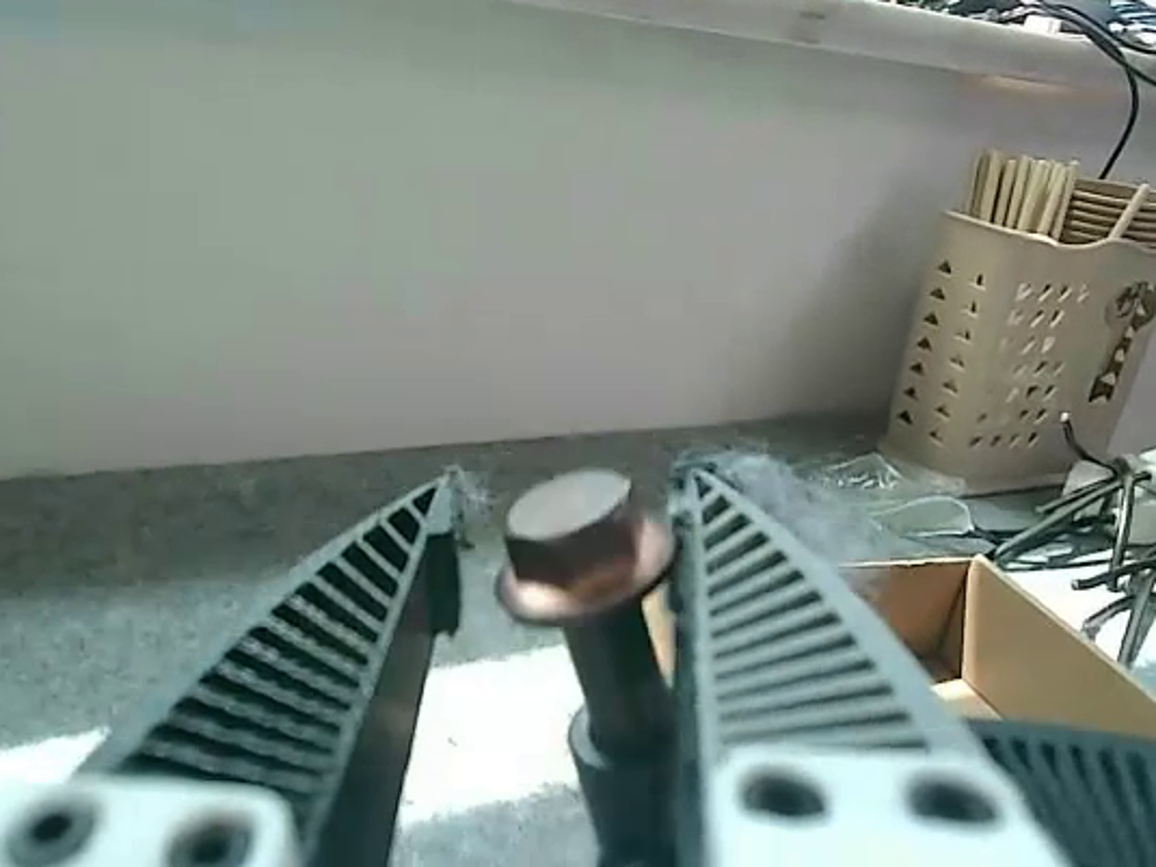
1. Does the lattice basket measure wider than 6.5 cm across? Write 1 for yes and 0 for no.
1
